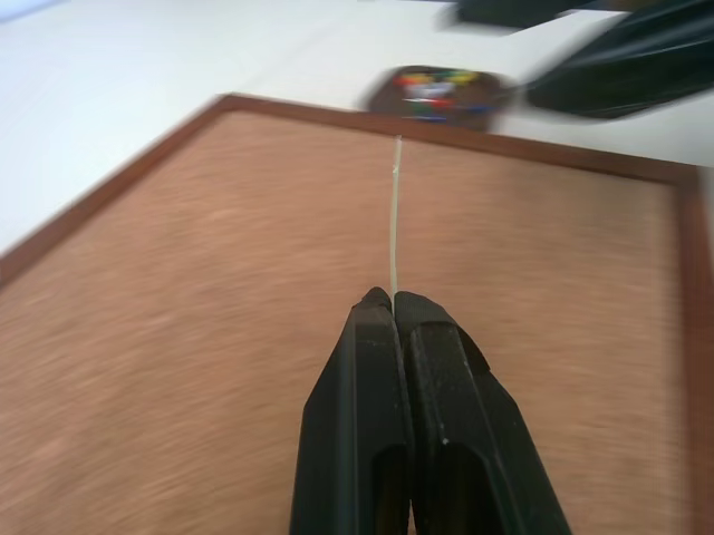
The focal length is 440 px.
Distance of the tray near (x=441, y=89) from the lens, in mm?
323
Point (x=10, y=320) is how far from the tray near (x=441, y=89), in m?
0.295
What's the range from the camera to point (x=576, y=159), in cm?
24.0
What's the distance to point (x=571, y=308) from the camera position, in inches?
6.7
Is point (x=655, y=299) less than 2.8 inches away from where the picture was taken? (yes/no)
No.
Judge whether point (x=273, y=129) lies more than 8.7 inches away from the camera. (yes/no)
Yes.
